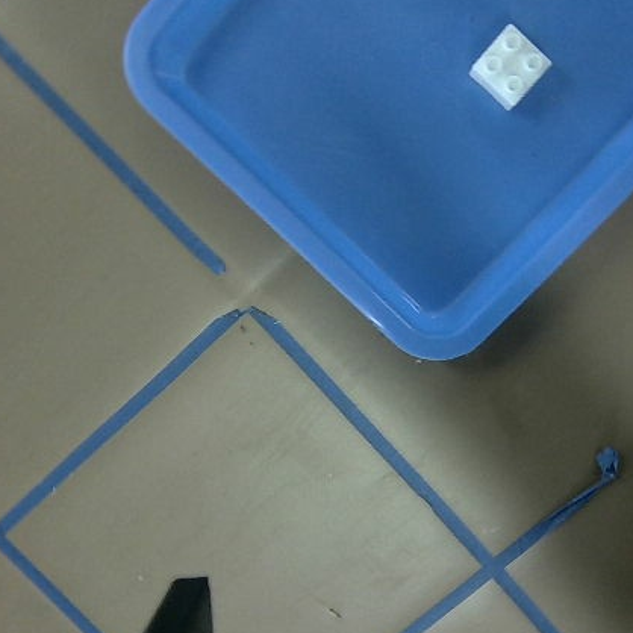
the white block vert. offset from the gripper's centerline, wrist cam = 18 centimeters up
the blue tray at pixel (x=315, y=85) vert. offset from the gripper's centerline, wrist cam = 17 centimeters up
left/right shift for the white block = 6 centimeters right
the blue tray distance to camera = 42 centimeters
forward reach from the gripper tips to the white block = 26 centimeters
